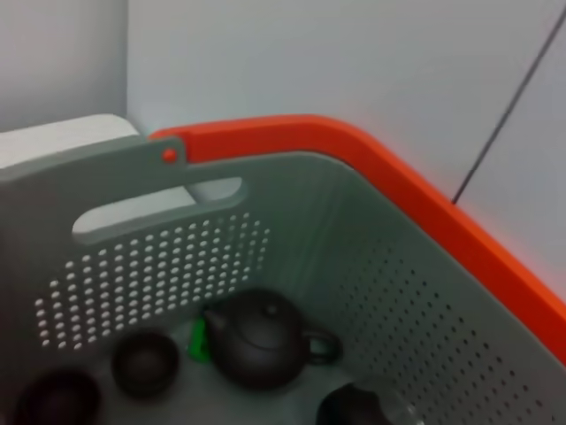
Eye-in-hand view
From this vantage point, how far off is the dark teapot located at (257, 341)? Report lengths in cm.
40
Of the spot at (45, 204) and the spot at (370, 211), which lies nearer to the camera?
spot at (45, 204)
Can you see whether the spot at (332, 240) or the spot at (309, 310) is farther from the camera?
spot at (309, 310)
